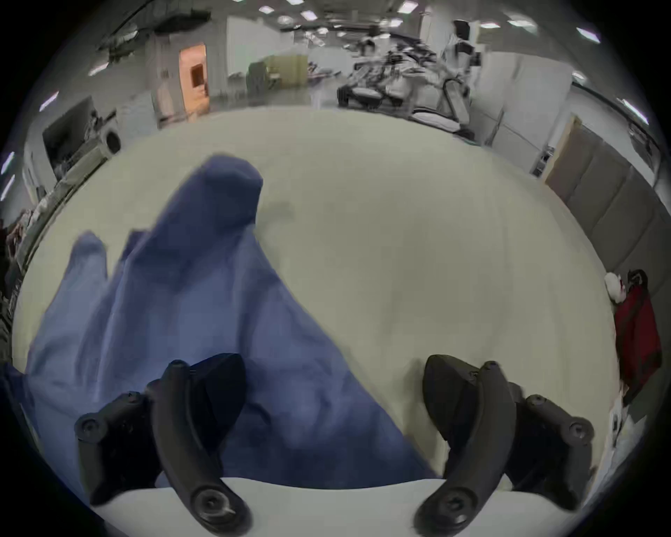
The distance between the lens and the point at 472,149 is 0.35 metres.
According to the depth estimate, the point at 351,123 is 0.33 metres from the camera.
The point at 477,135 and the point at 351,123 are 3.27 metres apart.
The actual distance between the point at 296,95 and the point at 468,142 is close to 4.29 metres.
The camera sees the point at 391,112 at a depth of 2.28 metres.
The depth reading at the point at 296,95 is 2.99 metres.
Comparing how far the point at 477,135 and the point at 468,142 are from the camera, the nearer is the point at 468,142.
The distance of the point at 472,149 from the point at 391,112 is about 2.84 metres.
